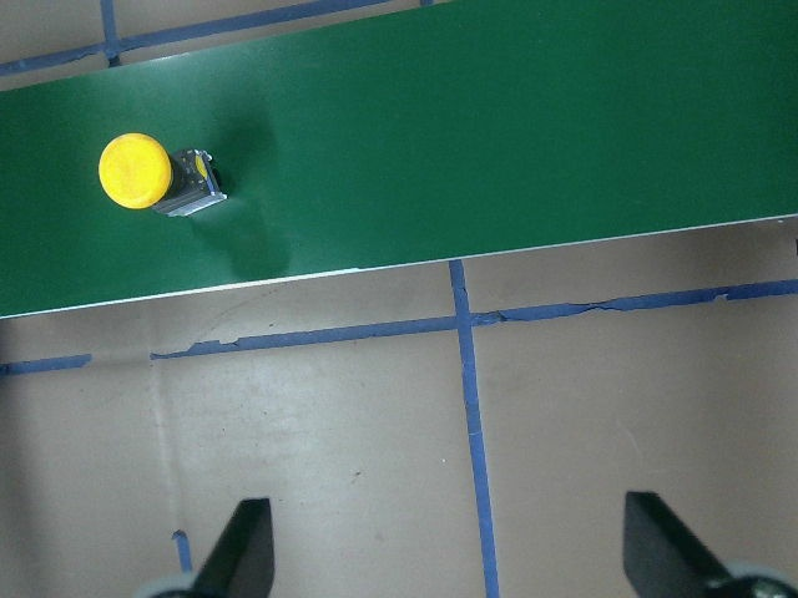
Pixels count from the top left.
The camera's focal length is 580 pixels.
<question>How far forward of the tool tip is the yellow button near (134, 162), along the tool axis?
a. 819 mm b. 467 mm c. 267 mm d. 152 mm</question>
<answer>d.</answer>
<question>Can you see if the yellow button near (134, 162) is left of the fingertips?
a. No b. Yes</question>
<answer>b.</answer>
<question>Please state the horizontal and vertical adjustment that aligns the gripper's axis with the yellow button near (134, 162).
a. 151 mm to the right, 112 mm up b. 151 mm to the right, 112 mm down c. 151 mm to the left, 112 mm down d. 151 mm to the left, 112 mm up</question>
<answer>d.</answer>
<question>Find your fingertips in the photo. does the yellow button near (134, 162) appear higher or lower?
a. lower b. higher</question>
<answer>b.</answer>
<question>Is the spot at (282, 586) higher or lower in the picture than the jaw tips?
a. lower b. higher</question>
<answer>a.</answer>
